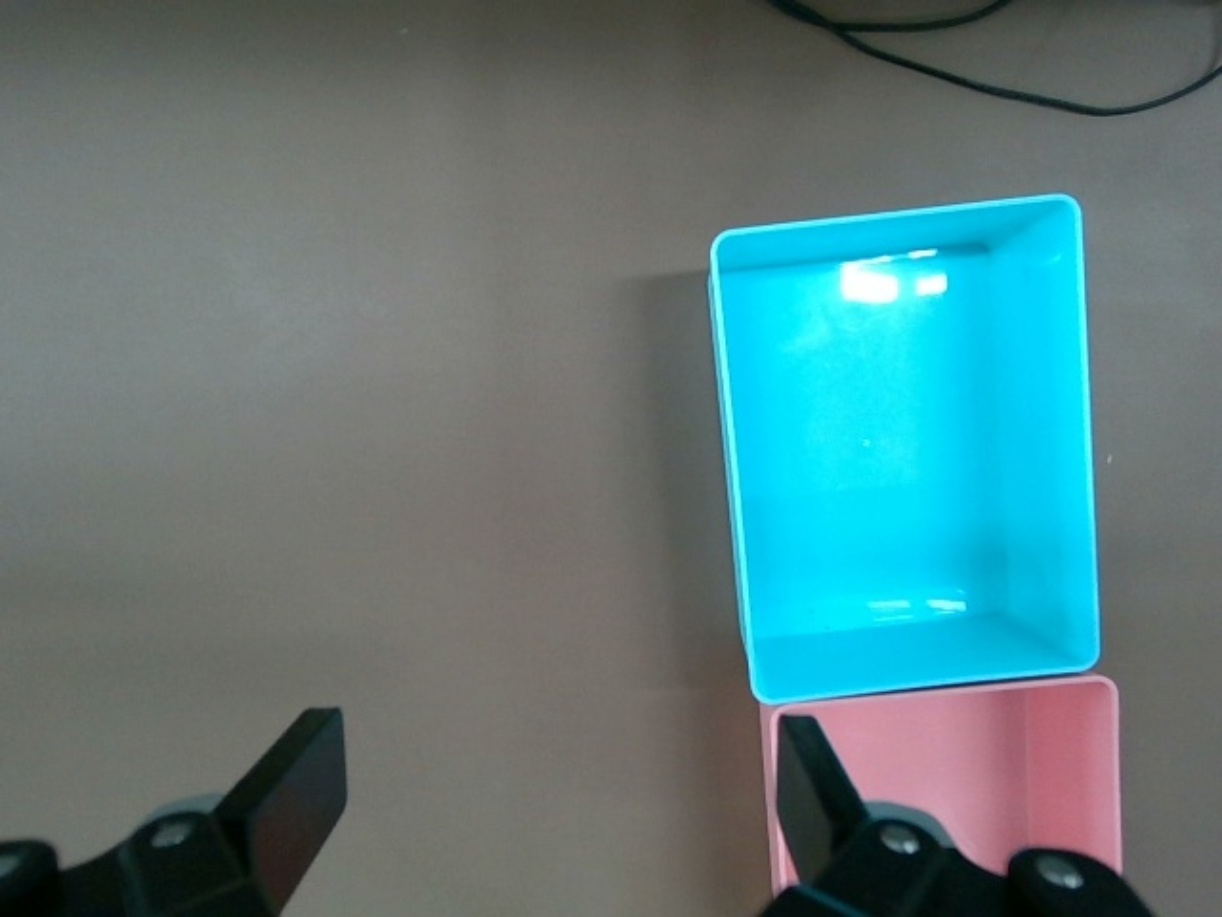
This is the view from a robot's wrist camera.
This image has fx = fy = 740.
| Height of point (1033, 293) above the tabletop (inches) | 1.9 |
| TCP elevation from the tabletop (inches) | 16.9 |
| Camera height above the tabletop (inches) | 23.1 |
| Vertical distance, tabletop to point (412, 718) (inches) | 0.0 |
